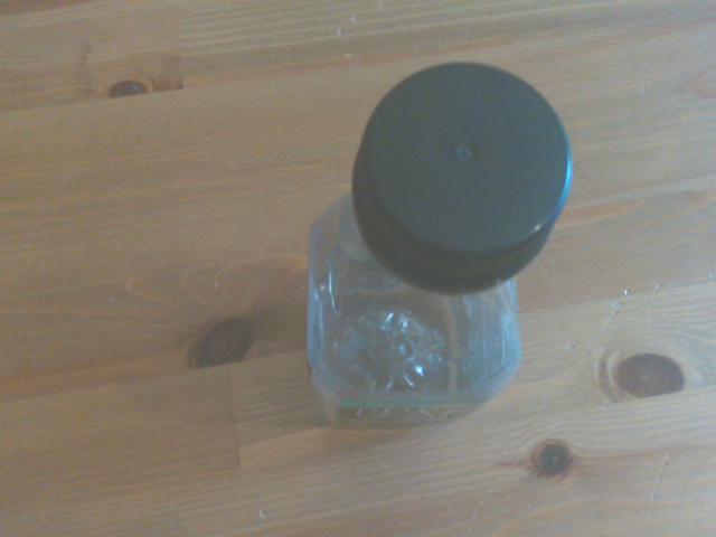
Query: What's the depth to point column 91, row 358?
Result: 299 mm
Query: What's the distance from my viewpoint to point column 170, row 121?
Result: 328 mm
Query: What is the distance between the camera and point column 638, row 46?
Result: 347 mm
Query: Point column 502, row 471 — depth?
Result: 292 mm
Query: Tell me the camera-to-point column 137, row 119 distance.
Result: 328 mm
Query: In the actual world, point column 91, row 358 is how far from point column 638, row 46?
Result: 305 mm
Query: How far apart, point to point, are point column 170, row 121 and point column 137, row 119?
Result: 16 mm
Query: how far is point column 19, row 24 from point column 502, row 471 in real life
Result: 314 mm
